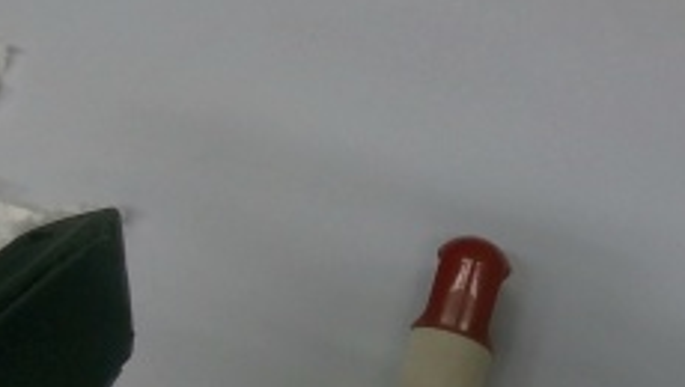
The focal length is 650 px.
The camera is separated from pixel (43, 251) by 0.077 meters.
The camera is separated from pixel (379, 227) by 0.210 meters.
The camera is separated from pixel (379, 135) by 0.228 meters.
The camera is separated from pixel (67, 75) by 0.253 meters.
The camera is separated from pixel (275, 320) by 0.197 meters.
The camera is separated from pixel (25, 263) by 0.074 meters.
